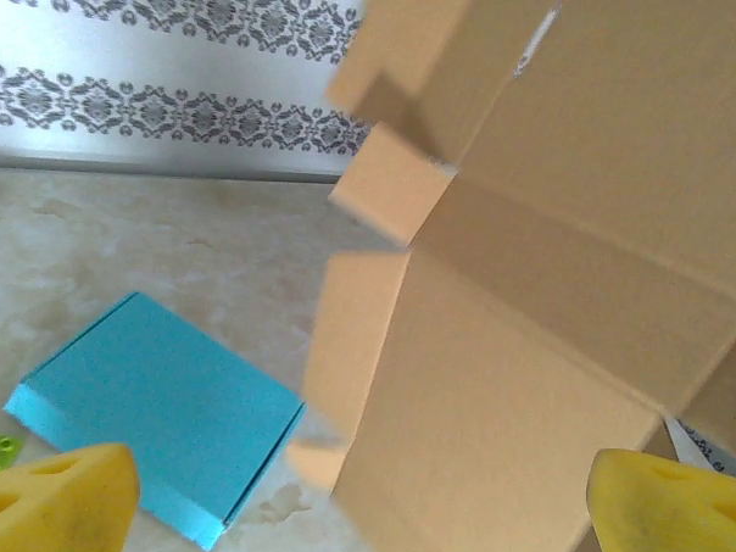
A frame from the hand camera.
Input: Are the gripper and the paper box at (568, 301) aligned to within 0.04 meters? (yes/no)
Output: no
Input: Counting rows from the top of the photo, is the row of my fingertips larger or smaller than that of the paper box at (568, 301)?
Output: larger
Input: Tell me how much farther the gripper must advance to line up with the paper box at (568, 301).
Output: 12.0 centimeters
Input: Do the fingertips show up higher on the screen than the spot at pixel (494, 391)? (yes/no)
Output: no
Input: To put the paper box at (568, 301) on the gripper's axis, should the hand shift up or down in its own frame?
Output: down
